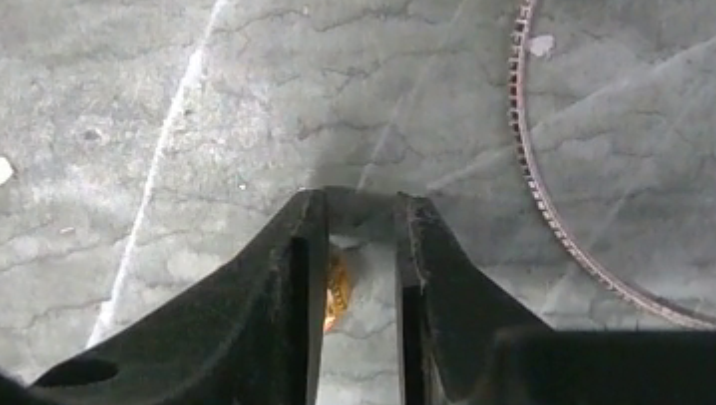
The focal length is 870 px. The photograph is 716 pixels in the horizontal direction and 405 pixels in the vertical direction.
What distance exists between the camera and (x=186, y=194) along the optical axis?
15.5 cm

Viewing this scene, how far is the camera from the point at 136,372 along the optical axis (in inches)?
3.02

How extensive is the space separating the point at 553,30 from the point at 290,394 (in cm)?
6.9

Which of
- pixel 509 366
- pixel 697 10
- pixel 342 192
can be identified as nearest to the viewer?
pixel 509 366

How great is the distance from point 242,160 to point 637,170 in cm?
6.8

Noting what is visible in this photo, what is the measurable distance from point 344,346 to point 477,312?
0.259 feet

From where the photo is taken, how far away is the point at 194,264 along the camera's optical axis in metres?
0.162

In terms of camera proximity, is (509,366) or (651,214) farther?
(651,214)

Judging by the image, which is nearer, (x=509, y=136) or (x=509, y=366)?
(x=509, y=366)

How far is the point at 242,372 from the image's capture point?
0.261 ft

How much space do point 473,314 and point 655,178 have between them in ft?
0.228

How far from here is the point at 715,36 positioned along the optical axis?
0.134 meters

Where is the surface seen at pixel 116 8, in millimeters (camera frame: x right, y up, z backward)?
(-39, 32, -140)

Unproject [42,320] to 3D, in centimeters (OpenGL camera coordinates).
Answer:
(-6.0, -2.2, -17.0)

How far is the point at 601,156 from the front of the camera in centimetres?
14.5

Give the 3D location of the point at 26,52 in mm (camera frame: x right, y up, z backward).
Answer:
(-55, 25, -145)

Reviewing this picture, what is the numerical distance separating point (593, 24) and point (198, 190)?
0.240ft

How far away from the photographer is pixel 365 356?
0.552 ft

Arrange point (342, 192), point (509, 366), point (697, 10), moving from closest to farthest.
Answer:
point (509, 366) < point (697, 10) < point (342, 192)

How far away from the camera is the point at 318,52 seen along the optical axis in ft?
0.462

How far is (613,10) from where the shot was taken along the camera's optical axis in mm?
133

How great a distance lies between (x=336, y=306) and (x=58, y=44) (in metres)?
0.066
